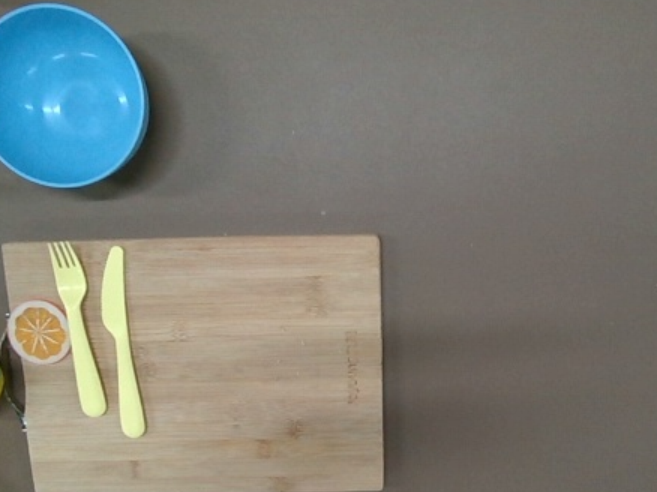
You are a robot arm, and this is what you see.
Ignoring the half of the frame that the orange slice near (39, 338) is in, which half remains to look at, left or right? Return JSON. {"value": "right"}
If you rescaled a life-size picture of the cutting board near (255, 330) to the real size of the orange slice near (39, 338), would it get smaller? Return JSON. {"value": "yes"}
Which would need a smaller patch of clear table to be put down, the cutting board near (255, 330) or the orange slice near (39, 338)? Return JSON. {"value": "the orange slice"}
